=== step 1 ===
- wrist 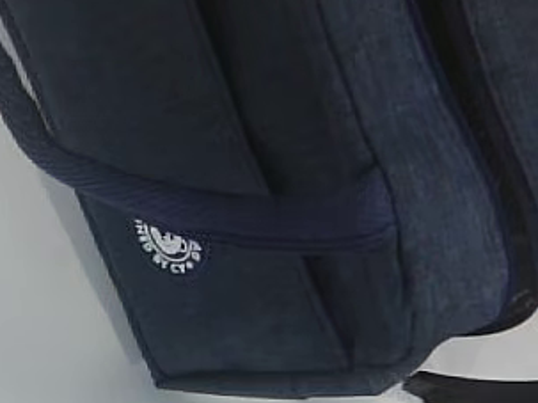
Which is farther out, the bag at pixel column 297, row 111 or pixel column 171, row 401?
pixel column 171, row 401
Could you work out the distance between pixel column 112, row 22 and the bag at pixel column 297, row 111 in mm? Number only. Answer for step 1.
65
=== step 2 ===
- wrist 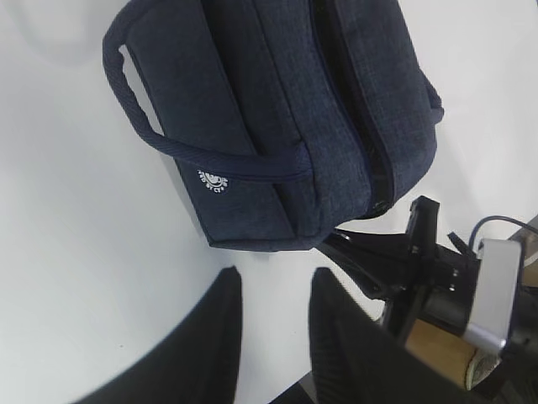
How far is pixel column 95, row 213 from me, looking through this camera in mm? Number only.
345
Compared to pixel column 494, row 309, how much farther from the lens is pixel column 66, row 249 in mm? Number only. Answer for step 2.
53
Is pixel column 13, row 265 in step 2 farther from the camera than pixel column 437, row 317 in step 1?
yes
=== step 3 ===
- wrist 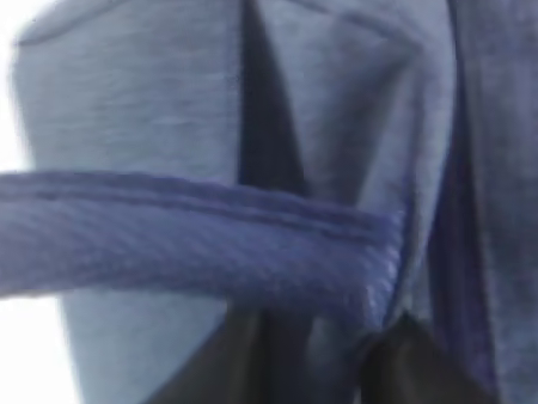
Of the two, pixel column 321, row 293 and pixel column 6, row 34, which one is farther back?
pixel column 6, row 34
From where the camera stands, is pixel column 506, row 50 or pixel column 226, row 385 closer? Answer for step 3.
pixel column 226, row 385
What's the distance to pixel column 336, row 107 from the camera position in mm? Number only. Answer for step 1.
233
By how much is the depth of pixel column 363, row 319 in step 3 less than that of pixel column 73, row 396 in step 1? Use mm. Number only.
280
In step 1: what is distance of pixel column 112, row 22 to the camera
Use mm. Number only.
263
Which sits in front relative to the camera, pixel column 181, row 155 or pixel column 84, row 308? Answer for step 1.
pixel column 181, row 155
